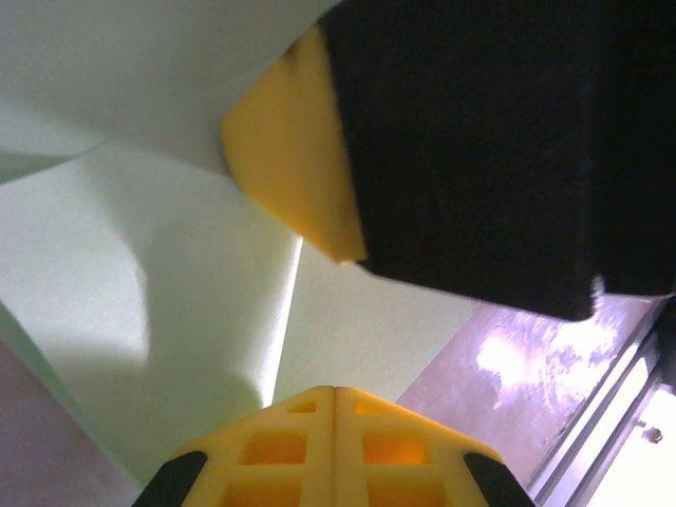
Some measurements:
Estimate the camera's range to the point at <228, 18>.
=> Looks like 8.4 centimetres.
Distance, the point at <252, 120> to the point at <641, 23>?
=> 5.3 centimetres or so.
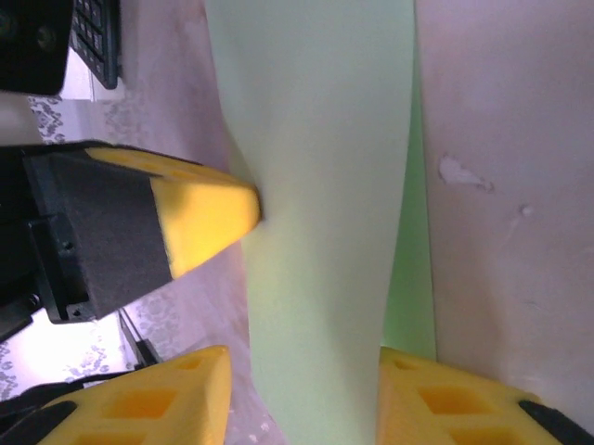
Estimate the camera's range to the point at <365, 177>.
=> Looks like 9.4 centimetres.
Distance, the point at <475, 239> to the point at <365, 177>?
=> 3.2 centimetres or so.
